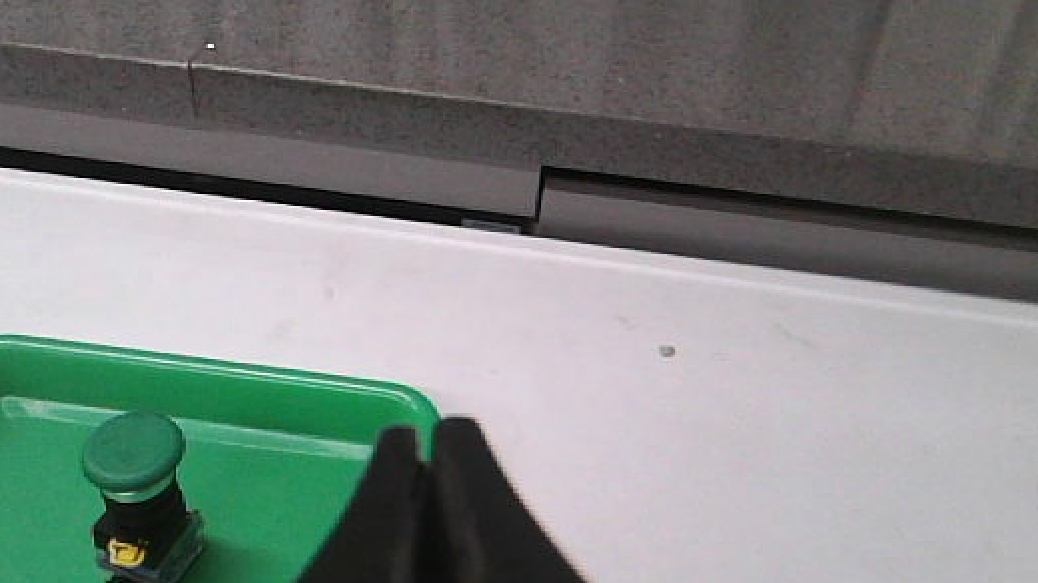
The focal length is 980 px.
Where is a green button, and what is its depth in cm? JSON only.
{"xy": [135, 451], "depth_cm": 37.7}
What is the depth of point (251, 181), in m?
0.66
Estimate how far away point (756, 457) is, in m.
0.48
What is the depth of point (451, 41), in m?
0.64
